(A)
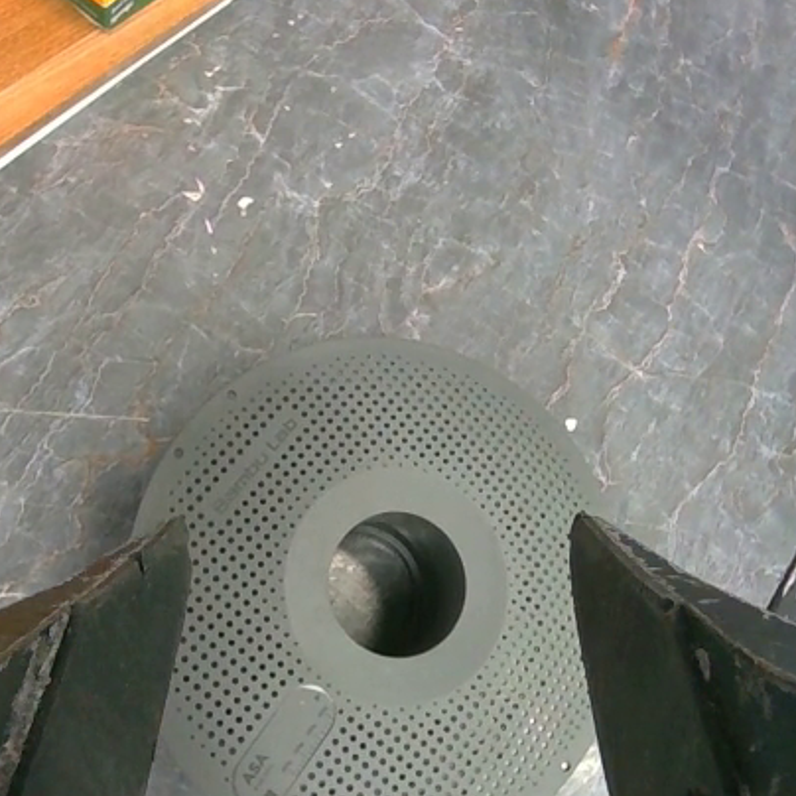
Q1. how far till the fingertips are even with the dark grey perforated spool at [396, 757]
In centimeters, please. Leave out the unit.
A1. 1.1

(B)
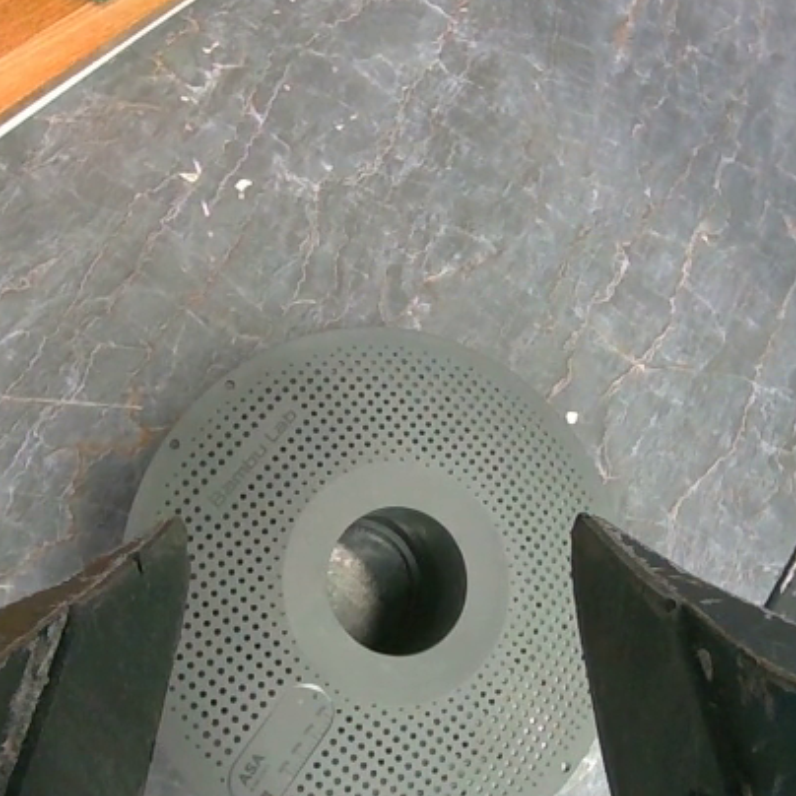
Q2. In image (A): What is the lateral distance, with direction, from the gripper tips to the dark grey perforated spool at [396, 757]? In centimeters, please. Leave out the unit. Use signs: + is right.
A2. 0.5

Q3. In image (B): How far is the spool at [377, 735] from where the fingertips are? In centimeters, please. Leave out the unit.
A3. 14.9

